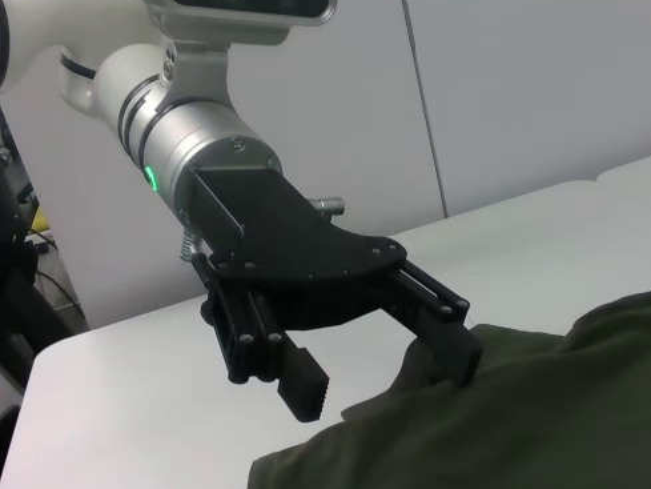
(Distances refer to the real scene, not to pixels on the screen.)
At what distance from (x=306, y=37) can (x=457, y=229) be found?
249 millimetres

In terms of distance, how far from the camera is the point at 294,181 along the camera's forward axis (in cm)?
86.0

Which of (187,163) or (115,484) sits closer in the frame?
(187,163)

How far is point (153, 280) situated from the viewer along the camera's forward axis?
870 millimetres

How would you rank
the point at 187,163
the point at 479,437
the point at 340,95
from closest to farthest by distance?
the point at 187,163, the point at 479,437, the point at 340,95

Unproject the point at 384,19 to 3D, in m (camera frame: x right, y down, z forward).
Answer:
(0.059, -0.228, 0.816)

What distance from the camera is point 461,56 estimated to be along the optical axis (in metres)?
0.843

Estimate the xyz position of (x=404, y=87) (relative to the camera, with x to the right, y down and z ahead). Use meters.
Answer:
(0.083, -0.165, 0.844)

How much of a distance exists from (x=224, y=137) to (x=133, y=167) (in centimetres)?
45.7

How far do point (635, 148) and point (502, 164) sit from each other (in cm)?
16.3

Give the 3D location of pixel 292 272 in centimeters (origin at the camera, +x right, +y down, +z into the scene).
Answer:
(-1.3, 1.1, 32.6)

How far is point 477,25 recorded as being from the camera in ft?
2.739

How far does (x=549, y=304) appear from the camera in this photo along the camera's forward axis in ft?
2.093

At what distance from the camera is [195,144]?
39.3 centimetres

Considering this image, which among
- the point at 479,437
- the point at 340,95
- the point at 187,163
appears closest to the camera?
the point at 187,163

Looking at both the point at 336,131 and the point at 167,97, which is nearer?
the point at 167,97

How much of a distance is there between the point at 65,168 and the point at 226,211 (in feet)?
1.669

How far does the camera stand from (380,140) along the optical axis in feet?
2.821

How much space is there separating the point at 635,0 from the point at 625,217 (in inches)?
10.24

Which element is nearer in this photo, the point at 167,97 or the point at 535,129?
the point at 167,97

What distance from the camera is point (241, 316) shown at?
12.13 inches

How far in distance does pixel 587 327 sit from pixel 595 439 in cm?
12.6

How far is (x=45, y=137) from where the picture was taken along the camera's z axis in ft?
2.643
